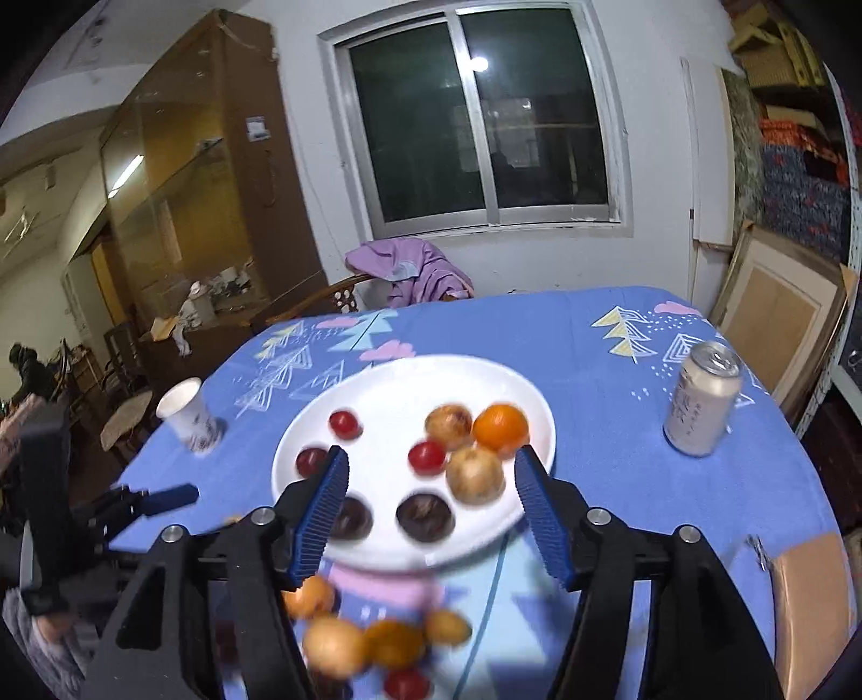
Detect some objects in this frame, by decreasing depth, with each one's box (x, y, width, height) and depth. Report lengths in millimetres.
- wooden chair: [250, 274, 123, 59]; 1198 mm
- purple jacket: [345, 237, 129, 71]; 1066 mm
- white plate: [272, 355, 283, 217]; 372 mm
- red cherry tomato: [329, 410, 33, 30]; 319 mm
- white paper cup: [156, 377, 65, 78]; 313 mm
- red cherry tomato: [408, 440, 39, 36]; 264 mm
- red cherry tomato: [296, 447, 32, 31]; 263 mm
- orange fruit: [472, 403, 57, 54]; 253 mm
- brown onion: [446, 446, 59, 59]; 227 mm
- beige drink can: [664, 341, 78, 116]; 193 mm
- orange fruit: [365, 619, 61, 51]; 135 mm

